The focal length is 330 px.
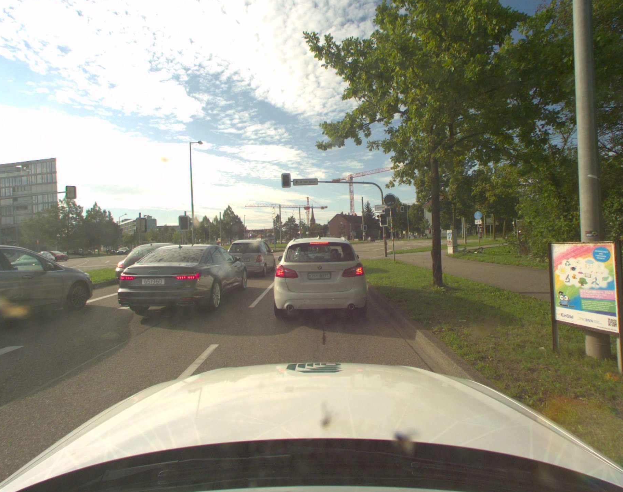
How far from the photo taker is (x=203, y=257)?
7.07 m

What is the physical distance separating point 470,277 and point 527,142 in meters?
4.48

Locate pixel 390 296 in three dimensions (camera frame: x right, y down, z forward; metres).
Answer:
(1.82, 1.13, 7.64)

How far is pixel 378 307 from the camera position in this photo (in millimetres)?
7415

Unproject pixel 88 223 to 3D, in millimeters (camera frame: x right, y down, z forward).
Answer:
(-46701, -4766, 69101)

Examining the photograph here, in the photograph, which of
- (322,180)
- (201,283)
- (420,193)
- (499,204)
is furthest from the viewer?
(499,204)

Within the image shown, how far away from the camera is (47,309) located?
678 centimetres

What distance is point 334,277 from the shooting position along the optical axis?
6.03 meters

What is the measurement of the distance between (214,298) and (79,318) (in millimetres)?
2701

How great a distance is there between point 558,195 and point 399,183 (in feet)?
17.2

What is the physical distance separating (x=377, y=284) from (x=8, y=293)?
26.7 feet

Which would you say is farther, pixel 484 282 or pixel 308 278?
pixel 484 282

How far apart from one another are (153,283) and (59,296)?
234 cm

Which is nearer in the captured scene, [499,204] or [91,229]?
[499,204]

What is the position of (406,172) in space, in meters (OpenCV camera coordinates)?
(2.71, -2.08, 9.43)

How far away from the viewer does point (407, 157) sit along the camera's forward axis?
9.37m

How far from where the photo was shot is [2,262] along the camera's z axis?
5.98 metres

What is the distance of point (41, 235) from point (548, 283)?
253 feet

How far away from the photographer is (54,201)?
6802cm

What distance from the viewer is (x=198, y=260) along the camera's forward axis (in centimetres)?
712

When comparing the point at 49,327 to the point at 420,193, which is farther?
the point at 420,193

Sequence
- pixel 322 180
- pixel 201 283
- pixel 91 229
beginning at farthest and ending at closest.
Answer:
pixel 91 229, pixel 322 180, pixel 201 283

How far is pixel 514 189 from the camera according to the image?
1113 centimetres
